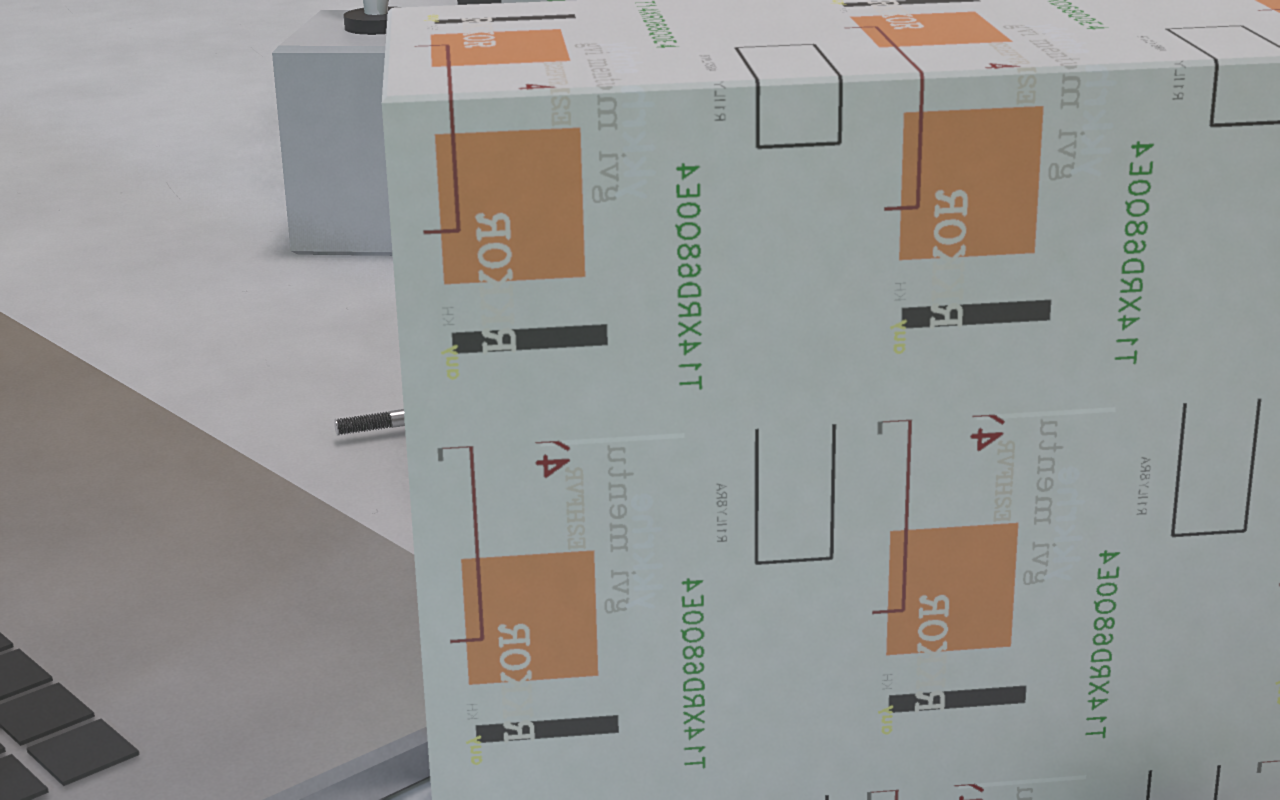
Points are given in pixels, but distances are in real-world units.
What distance is there between the spot at [271, 251] and the spot at [1053, 785]? Answer in a sentence. Answer: The distance is about 17.4 inches.
For the spot at [581, 288] and the spot at [160, 376], which is farther from the camera? Tell me briefly. Answer: The spot at [160, 376], by depth.
How far is it from the spot at [581, 288] over to the spot at [371, 396]? Tell me briefly. Answer: ~11.8 inches
Find the distance between the spot at [49, 48] and the camera. Answer in a sentence. Answer: It's about 40.3 inches away.
